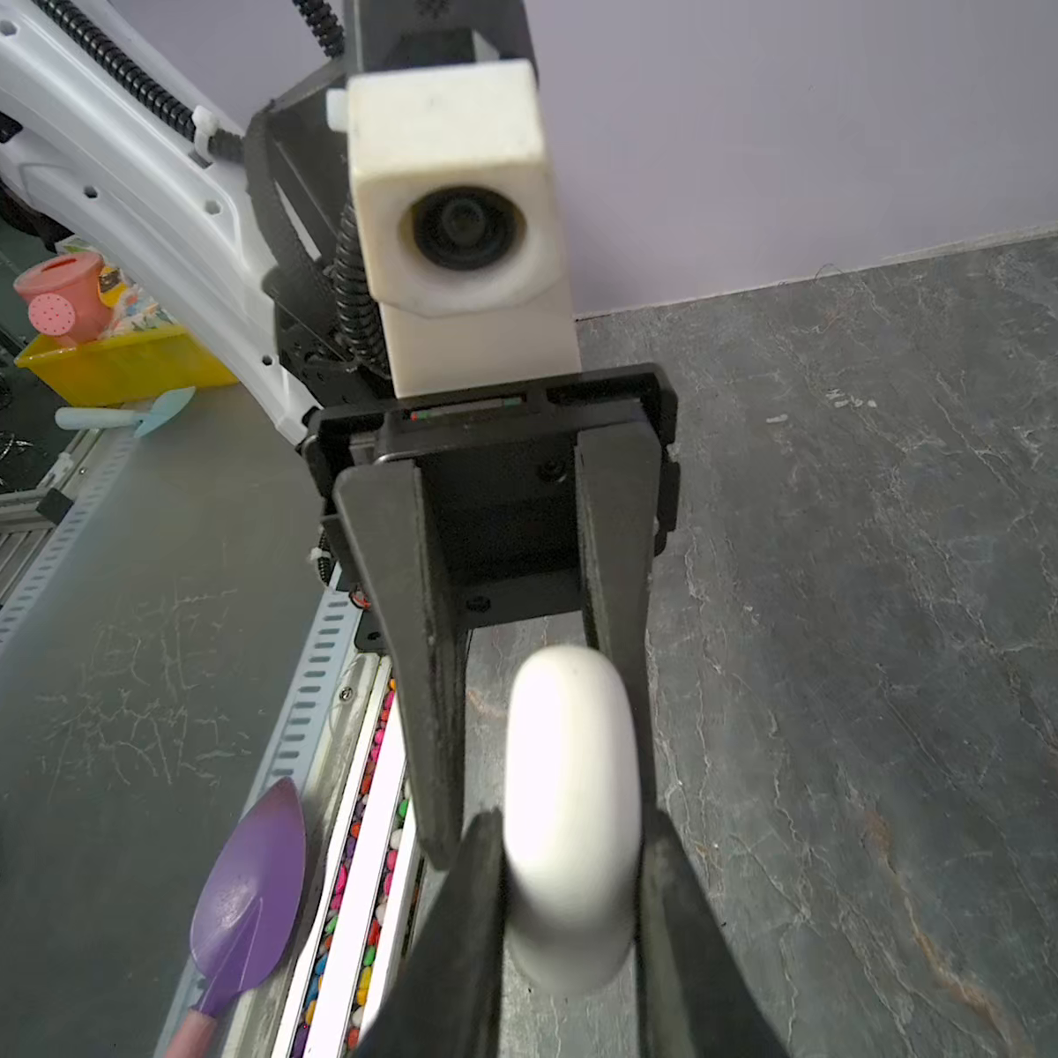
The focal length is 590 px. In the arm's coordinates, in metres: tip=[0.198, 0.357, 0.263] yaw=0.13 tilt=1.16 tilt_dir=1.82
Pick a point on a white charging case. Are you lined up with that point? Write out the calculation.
White charging case: pixel (569, 733)
Where the gripper would land if it went straight down: (557, 847)
Error right in the image ≈ 0.006 m
Error up in the image ≈ 0.012 m
Image right, in the arm's axes = (cos(yaw), sin(yaw)) = (cos(0.13), sin(0.13)) = (0.992, 0.130)
Image up, in the arm's axes = (-sin(yaw), cos(yaw)) = (-0.130, 0.992)
Move = error right × image right + error up × image up = 0.006 × (0.992, 0.130) + 0.012 × (-0.130, 0.992) = (0.004, 0.013) m
Target = tip + move = (0.198, 0.357) + (0.004, 0.013) = (0.202, 0.370) m
Length of the move = √(0.004² + 0.013²) = 0.014 m
Lined up (within 0.02 m)? 0.014 < 0.02, so yes
